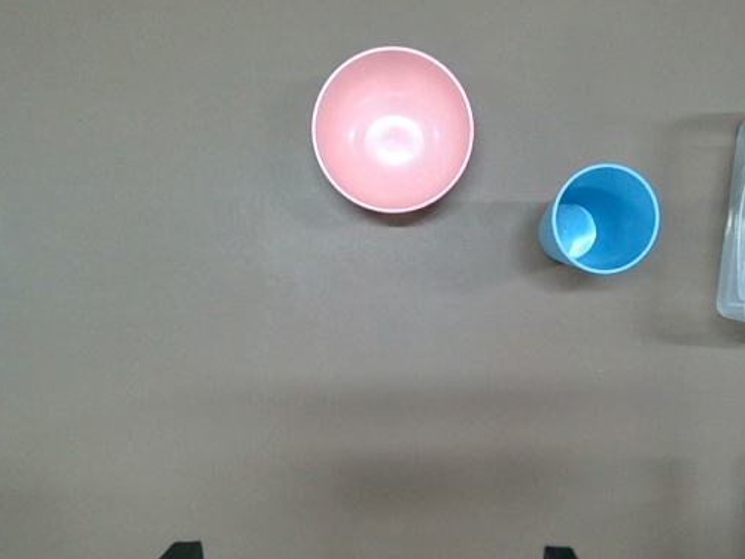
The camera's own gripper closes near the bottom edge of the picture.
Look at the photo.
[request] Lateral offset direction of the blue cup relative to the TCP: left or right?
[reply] right
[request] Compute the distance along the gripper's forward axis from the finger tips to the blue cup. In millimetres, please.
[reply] 383
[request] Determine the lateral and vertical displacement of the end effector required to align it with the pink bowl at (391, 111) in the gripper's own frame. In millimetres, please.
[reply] left: 8, up: 230
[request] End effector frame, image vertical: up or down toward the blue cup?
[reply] up
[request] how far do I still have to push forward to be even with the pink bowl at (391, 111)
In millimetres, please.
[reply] 380
